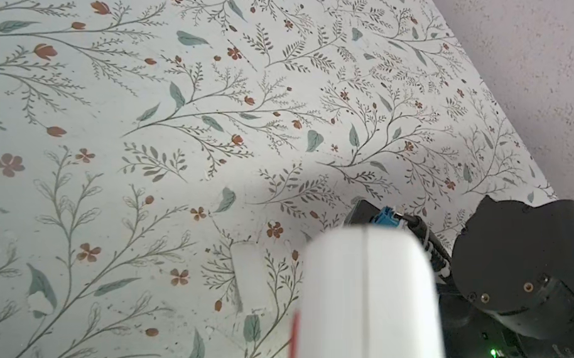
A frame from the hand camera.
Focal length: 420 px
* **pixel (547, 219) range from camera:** 0.185m
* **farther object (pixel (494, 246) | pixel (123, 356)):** Pixel (123, 356)
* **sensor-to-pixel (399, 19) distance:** 0.705m
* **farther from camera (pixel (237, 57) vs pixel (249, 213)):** Pixel (237, 57)
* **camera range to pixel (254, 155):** 0.435m
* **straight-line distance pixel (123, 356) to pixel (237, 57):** 0.308m
